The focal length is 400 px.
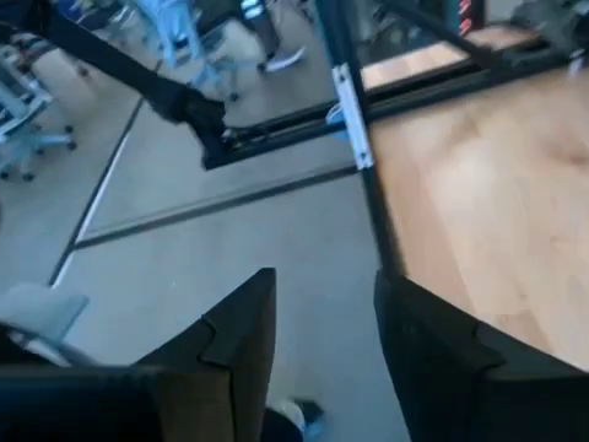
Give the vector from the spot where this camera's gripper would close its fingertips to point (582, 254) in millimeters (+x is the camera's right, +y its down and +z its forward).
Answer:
(267, 15, 272)

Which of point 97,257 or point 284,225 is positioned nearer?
point 284,225

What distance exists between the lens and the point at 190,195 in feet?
7.20

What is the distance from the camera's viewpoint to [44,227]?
2479 mm

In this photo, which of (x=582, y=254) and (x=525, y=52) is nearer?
(x=582, y=254)

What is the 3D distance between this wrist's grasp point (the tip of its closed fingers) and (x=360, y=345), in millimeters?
1274

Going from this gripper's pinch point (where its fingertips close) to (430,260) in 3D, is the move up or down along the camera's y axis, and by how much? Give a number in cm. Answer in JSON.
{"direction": "down", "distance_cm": 2.5}

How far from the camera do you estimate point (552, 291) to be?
0.37 metres

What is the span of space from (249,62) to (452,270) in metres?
2.85

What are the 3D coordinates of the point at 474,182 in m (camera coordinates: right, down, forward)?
(0.220, -0.047, 0.487)

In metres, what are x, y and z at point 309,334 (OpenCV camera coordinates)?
(0.053, 0.394, 1.386)

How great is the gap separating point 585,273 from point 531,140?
0.663ft

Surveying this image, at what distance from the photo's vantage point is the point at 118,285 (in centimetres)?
187.6

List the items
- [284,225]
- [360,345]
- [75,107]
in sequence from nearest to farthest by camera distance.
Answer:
1. [360,345]
2. [284,225]
3. [75,107]

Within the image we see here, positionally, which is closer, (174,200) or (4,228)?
(174,200)

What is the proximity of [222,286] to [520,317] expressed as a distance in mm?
1409

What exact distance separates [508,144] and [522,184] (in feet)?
0.25

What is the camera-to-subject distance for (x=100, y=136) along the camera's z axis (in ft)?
10.36

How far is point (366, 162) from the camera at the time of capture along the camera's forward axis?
0.57m

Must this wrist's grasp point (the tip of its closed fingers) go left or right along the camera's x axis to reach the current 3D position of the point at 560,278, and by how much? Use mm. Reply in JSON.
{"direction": "right", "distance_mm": 240}

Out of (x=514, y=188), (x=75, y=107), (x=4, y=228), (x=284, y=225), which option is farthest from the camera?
(x=75, y=107)

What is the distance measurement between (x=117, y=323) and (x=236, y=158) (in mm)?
1332

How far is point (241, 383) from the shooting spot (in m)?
0.06

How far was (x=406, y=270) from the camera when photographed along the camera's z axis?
437 mm

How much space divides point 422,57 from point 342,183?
3.767 ft

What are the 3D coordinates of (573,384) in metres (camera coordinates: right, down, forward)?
(0.031, 0.018, 0.043)

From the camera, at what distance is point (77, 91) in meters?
4.14
